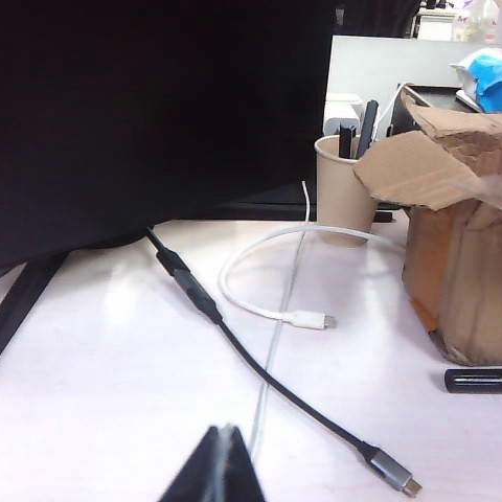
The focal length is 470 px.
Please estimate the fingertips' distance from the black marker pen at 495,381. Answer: About 10.3 in from the black marker pen at 495,381.
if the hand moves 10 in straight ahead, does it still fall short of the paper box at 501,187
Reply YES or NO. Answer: NO
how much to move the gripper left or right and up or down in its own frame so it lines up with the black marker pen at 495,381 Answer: Aligning the claw with the black marker pen at 495,381 in the tool frame takes 5.9 in right and 5.5 in down.
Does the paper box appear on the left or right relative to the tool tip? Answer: That's right.
